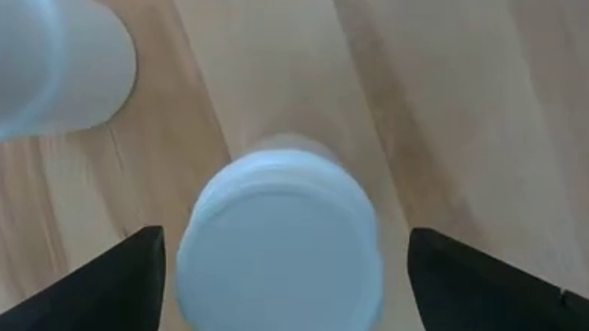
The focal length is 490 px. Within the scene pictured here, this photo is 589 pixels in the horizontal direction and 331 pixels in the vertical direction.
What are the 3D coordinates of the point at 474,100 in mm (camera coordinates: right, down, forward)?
(53, -19, 150)

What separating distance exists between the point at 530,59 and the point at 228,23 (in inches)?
3.52

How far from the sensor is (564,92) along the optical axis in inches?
5.93

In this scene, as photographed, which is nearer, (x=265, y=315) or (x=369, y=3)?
(x=265, y=315)

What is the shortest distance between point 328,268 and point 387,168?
0.251ft

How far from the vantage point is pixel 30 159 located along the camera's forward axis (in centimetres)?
15.0

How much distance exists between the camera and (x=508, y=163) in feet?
0.50

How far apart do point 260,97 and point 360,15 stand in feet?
0.12

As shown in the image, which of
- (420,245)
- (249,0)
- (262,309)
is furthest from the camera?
(249,0)

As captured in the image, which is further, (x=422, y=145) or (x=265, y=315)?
(x=422, y=145)

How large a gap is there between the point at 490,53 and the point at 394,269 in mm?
71

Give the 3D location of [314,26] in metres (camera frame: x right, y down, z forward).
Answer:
(0.006, -0.042, 0.147)

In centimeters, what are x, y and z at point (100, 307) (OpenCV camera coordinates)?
(-2.8, 2.1, 6.8)

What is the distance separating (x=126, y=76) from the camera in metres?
0.14

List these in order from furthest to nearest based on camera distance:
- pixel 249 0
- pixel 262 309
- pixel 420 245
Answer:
pixel 249 0
pixel 420 245
pixel 262 309

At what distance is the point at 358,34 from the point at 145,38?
65mm

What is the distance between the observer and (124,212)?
153 mm

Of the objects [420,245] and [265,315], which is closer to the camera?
[265,315]

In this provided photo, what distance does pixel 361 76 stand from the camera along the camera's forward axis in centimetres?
14.9

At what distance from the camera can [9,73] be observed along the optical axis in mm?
82

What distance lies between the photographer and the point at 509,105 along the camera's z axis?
0.15m

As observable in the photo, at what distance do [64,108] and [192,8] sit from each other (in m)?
0.06

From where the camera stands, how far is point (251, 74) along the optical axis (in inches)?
5.84
